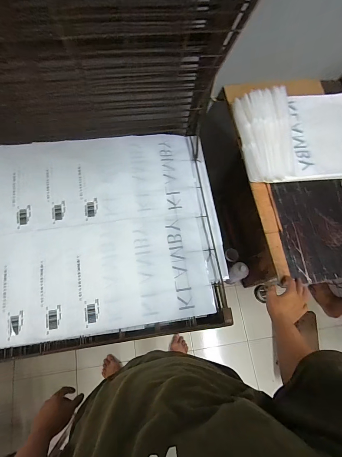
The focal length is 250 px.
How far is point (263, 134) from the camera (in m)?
0.769
